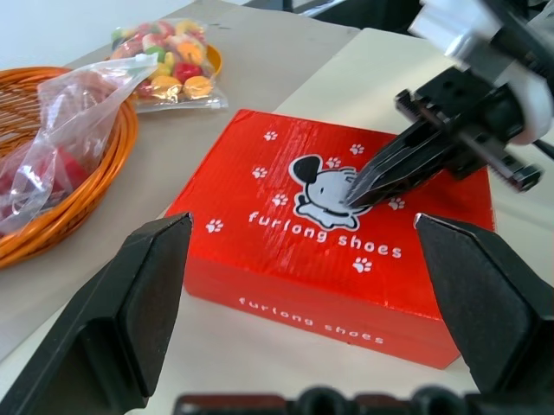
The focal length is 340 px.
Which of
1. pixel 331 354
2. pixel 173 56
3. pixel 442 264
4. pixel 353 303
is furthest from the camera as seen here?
pixel 173 56

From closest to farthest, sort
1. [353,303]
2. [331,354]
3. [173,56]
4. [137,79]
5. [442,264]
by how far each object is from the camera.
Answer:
[442,264] → [353,303] → [331,354] → [137,79] → [173,56]

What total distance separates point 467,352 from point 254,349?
0.187m

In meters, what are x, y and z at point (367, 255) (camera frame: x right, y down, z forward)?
(0.055, 0.028, 0.202)

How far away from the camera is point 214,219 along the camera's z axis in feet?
0.745

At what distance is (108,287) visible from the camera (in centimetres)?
6.4

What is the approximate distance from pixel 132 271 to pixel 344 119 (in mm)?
390

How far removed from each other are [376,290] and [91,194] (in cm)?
22.6

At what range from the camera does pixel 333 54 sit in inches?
21.50

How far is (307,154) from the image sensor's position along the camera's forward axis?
0.265 metres

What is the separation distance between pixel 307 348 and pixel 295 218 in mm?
95

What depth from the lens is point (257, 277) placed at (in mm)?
208

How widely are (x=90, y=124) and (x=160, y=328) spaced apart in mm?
313

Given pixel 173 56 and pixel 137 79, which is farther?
pixel 173 56

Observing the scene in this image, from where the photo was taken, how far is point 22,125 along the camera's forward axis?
0.393 m

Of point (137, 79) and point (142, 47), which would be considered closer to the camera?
point (137, 79)

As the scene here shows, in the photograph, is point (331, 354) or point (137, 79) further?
point (137, 79)

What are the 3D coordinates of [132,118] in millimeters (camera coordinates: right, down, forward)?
(-137, -87, 330)

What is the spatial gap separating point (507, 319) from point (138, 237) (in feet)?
0.256

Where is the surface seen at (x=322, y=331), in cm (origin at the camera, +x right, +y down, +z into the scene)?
(3.4, 8.7, 24.0)

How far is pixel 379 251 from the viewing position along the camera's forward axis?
20.3 cm

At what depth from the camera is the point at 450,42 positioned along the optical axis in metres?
0.148

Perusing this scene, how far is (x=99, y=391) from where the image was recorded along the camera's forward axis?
6.1cm
